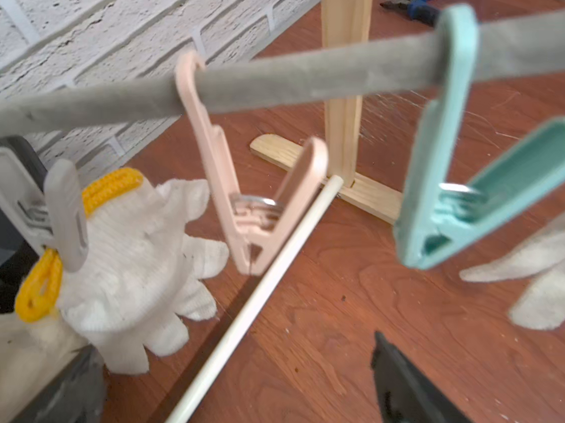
1. A laser rangefinder at the camera fires one pulse that strikes both the glove at pixel (122, 301) and the free teal plastic peg at pixel (448, 215). Does the reflection off the glove at pixel (122, 301) come back later?
yes
2. If the camera image were mistakenly flipped horizontally, would the free teal plastic peg at pixel (448, 215) appear to the right or left of the gripper?
left
3. If the camera's near clipping plane were pushed steadily outward, which of the glove at pixel (122, 301) or the free teal plastic peg at pixel (448, 215) would get clipped first?
the free teal plastic peg
4. Would shifting the glove at pixel (122, 301) a little to the left in the picture bring it closer to the free teal plastic peg at pixel (448, 215) there?
no
